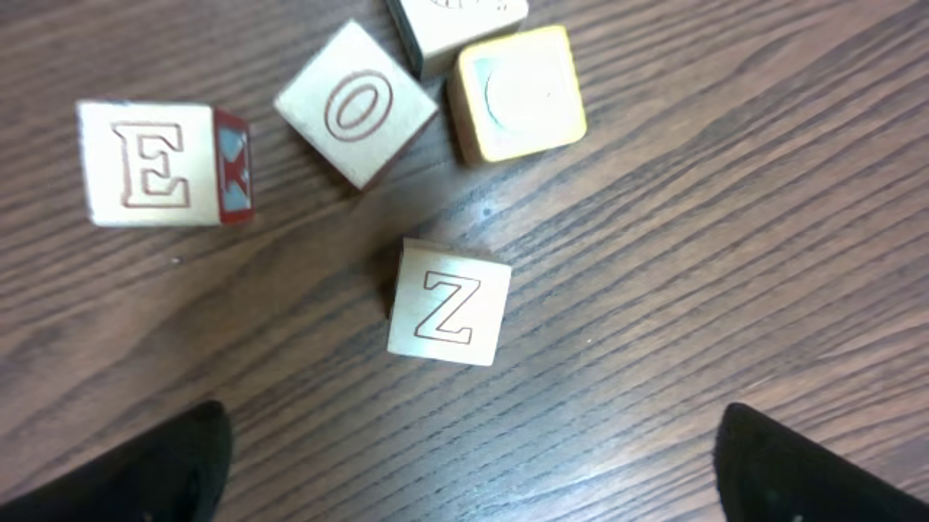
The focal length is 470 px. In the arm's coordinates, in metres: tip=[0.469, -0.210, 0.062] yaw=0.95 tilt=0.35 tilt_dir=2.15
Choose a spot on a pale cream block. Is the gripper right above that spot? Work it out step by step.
Pale cream block: pixel (453, 284)
Where the gripper would land: (445, 365)
Error right in the image ≈ 0.002 m
Error up in the image ≈ 0.023 m
Image right, in the arm's axes = (cos(yaw), sin(yaw)) = (cos(0.95), sin(0.95)) = (0.582, 0.813)
Image up, in the arm's axes = (-sin(yaw), cos(yaw)) = (-0.813, 0.582)
Move = error right × image right + error up × image up = 0.002 × (0.582, 0.813) + 0.023 × (-0.813, 0.582) = (-0.018, 0.015) m
Goal = tip + move = (0.469, -0.210) + (-0.018, 0.015) = (0.451, -0.195) m
Length of the move = √((-0.018)² + 0.015²) = 0.023 m
Lined up (within 0.02 m)? 0.023 ≥ 0.02, so no
